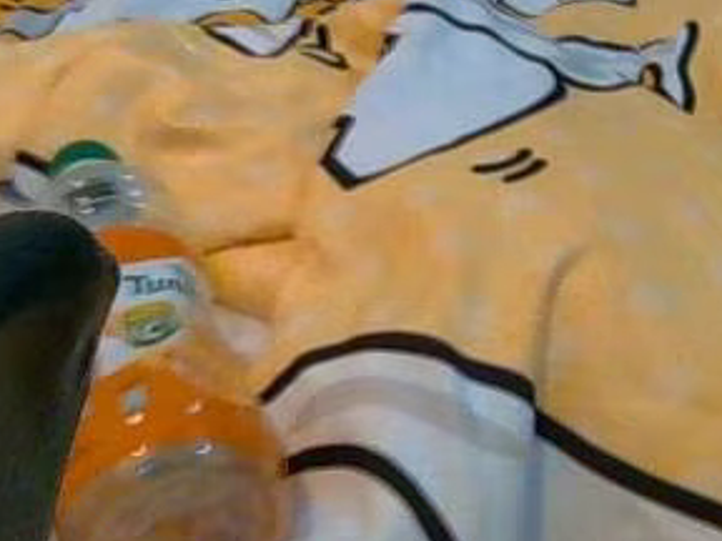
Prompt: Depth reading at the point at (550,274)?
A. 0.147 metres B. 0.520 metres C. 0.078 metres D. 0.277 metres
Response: D

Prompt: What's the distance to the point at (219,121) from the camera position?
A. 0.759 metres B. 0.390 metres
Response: B

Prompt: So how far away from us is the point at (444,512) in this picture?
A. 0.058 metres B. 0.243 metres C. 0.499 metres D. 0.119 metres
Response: B

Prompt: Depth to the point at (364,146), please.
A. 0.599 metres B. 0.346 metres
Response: B

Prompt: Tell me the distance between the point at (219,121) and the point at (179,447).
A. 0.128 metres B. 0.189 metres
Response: B

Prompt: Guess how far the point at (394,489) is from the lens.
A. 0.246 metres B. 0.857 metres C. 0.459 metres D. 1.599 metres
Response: A

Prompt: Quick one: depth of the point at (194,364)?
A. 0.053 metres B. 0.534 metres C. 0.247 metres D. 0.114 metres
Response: C

